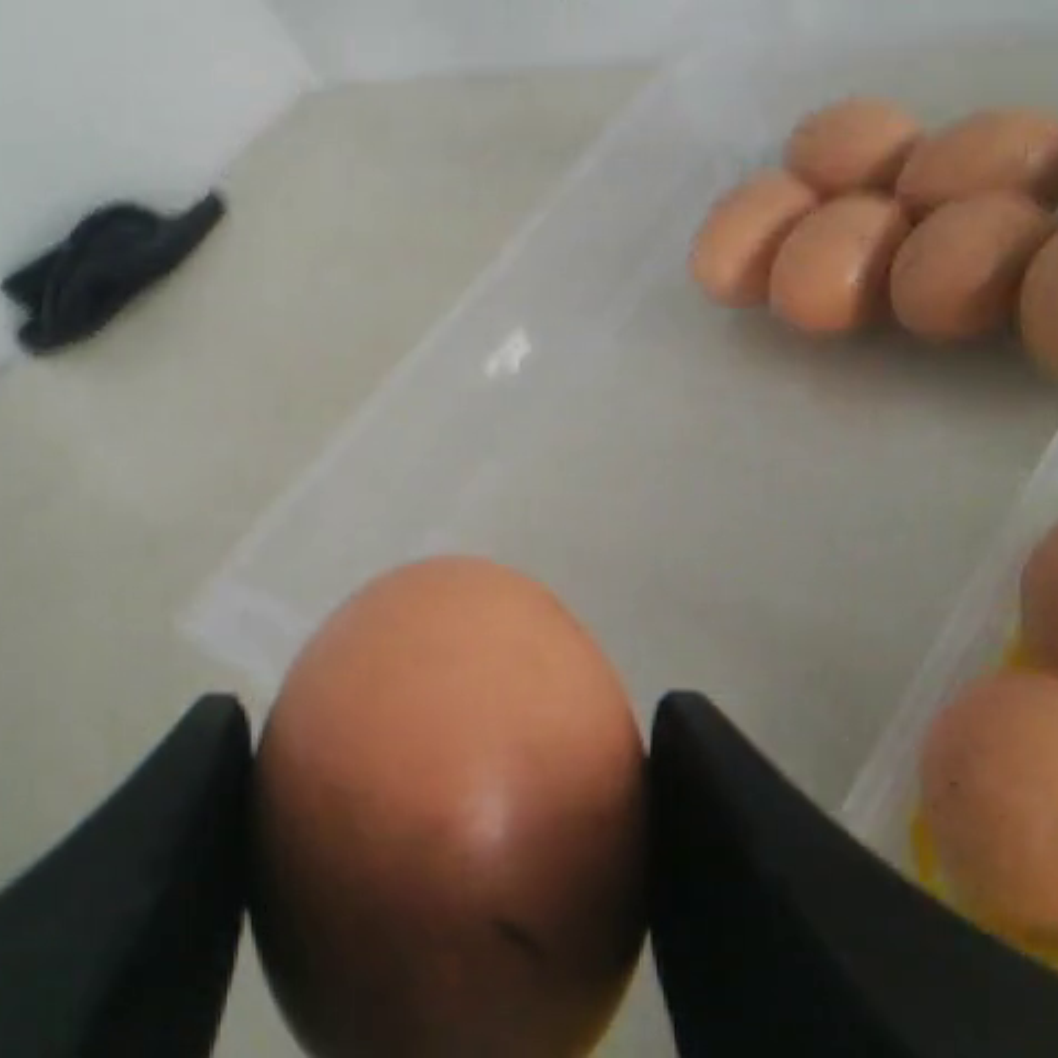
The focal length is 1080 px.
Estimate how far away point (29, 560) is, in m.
0.634
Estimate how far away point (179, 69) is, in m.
0.945
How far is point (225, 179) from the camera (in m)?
0.974
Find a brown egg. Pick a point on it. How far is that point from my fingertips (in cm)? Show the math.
Where the fingertips would meet: at (452, 773), depth ≈ 12.0 cm
Brown egg: at (448, 909), depth ≈ 9.1 cm
Forward = object depth − fingertip depth = 9.1 − 12.0 = -2.9 cm
Right of the fingertips ≈ 0.0 cm
Down from the fingertips ≈ 0.4 cm
Distance = √(forward² + right² + down²) = √((-2.9)² + 0.0² + 0.4²) = 2.9 cm
